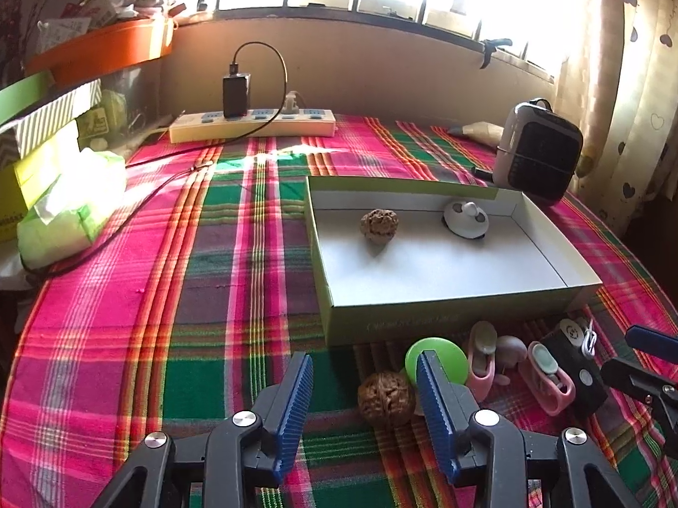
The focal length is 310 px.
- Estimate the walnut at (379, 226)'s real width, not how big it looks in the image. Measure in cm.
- 2.9 cm
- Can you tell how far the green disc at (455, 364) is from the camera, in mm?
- 145 mm
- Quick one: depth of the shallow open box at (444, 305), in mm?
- 171 mm
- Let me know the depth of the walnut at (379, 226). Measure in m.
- 0.232 m
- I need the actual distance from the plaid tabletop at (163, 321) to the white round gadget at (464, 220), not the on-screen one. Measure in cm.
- 26.2 cm
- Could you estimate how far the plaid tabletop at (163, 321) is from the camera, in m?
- 0.168 m
